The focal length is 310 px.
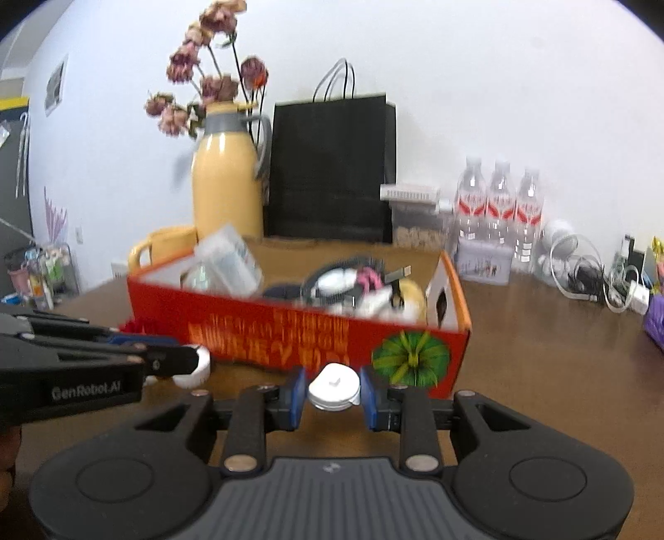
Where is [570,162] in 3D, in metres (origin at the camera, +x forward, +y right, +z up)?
(0.466, 0.510, 0.294)

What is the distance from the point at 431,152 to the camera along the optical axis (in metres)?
0.58

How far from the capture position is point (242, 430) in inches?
2.74

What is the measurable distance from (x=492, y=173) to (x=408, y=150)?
0.616 feet

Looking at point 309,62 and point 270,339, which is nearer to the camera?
point 270,339

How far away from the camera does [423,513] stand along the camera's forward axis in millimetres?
42

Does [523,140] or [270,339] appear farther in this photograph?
[523,140]

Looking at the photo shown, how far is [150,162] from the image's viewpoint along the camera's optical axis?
0.88 m

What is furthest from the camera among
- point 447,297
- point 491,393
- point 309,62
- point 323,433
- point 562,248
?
point 309,62

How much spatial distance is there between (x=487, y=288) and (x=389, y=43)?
0.57 metres

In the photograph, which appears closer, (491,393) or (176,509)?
(176,509)

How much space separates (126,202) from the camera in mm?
991

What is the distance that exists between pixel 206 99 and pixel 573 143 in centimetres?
77.9

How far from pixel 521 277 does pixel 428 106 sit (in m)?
0.41

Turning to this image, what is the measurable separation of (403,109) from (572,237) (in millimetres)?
448

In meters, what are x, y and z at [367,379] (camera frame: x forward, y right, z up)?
(0.117, 0.014, -0.031)

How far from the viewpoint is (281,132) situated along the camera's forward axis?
0.58 metres

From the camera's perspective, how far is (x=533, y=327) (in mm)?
356

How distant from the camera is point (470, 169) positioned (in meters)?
0.55

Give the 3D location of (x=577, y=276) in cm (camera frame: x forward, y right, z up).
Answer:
(50.7, 52.2, 5.0)

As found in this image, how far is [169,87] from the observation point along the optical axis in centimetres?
73.8

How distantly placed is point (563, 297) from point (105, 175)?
161.5cm

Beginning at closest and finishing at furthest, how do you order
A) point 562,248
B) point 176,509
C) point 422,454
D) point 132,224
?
point 176,509, point 422,454, point 562,248, point 132,224
